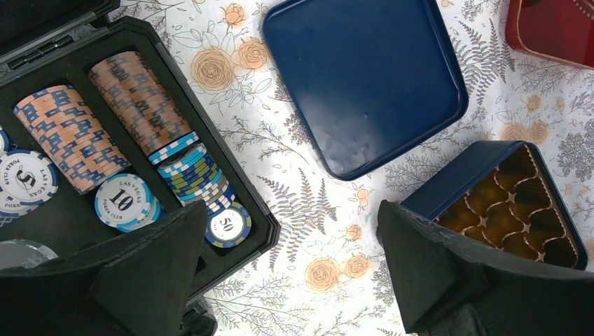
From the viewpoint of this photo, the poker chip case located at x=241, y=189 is 0.248 m away.
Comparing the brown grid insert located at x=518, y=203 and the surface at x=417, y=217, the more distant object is the brown grid insert located at x=518, y=203.
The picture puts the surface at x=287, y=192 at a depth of 0.309 m.
